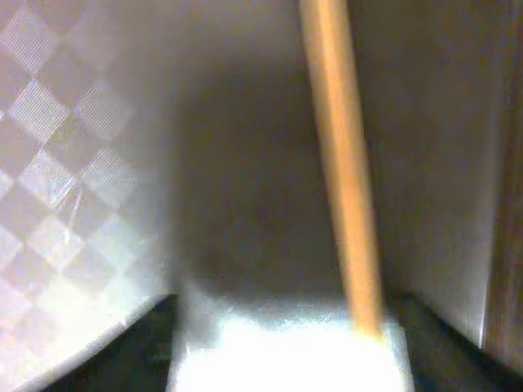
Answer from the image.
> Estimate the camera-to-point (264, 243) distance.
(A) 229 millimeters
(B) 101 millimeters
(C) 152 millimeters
(B) 101 millimeters
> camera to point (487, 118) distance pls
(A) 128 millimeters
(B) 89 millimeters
(B) 89 millimeters
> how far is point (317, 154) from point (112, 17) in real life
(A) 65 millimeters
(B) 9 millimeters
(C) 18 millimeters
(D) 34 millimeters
(A) 65 millimeters
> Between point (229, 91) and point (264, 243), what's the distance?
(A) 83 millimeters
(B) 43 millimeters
(B) 43 millimeters
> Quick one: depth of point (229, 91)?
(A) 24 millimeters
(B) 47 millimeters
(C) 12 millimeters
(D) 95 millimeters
(D) 95 millimeters
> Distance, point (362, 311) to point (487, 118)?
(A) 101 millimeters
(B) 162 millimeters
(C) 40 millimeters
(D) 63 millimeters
(D) 63 millimeters
